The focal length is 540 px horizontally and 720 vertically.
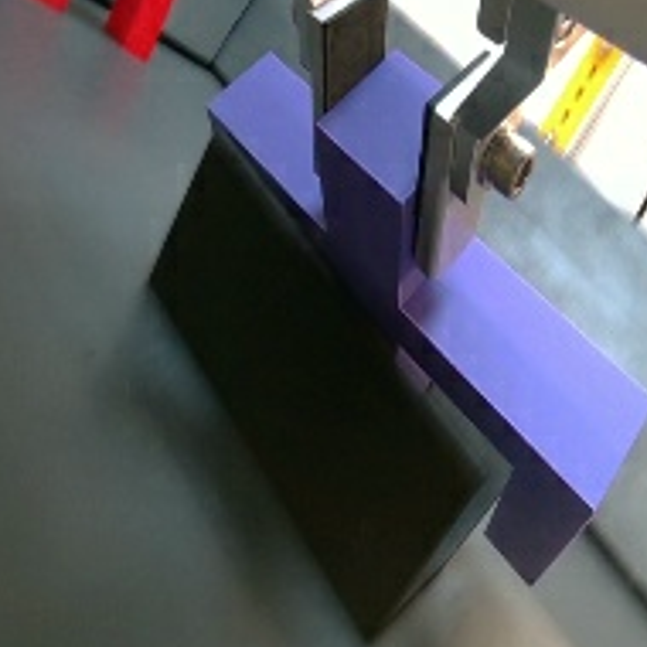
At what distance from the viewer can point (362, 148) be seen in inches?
5.18

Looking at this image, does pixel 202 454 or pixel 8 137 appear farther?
pixel 8 137

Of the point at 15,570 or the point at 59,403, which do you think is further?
the point at 59,403

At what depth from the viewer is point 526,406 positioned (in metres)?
0.136

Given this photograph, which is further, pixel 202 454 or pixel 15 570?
pixel 202 454

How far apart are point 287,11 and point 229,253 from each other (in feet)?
1.409

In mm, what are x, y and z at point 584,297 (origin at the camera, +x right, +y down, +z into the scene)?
(197, -14, 389)

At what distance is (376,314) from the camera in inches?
6.29

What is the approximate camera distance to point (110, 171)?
236 millimetres

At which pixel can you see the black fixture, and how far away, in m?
(301, 410), 0.158 m

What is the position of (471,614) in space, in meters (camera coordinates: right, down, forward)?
(0.052, 0.076, 0.185)

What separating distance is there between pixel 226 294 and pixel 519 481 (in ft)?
0.324

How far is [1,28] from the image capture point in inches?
10.35

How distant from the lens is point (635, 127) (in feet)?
1.759

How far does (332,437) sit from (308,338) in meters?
0.023

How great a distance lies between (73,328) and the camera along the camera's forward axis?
0.507ft

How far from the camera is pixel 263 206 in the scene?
0.170 meters

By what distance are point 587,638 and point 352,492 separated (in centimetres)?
15.1
